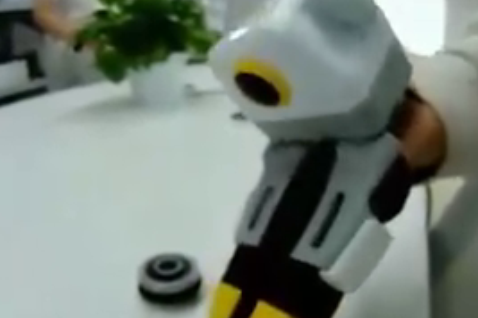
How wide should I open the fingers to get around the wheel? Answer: 0.041 metres.
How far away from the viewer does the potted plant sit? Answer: 0.763 metres.
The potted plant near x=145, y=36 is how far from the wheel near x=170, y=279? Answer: 0.712 metres.
